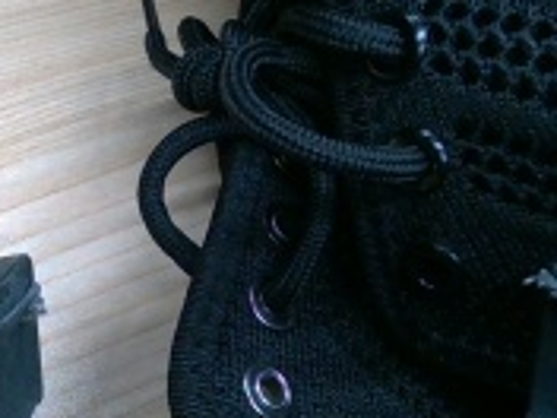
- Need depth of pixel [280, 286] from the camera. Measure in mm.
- 100 mm.
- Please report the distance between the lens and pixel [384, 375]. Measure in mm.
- 103 mm.
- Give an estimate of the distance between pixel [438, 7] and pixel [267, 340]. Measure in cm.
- 5.3 cm.
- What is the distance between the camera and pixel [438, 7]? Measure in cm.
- 10.2 cm.
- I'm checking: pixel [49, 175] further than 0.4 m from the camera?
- No.
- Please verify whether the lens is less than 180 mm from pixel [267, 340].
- Yes.
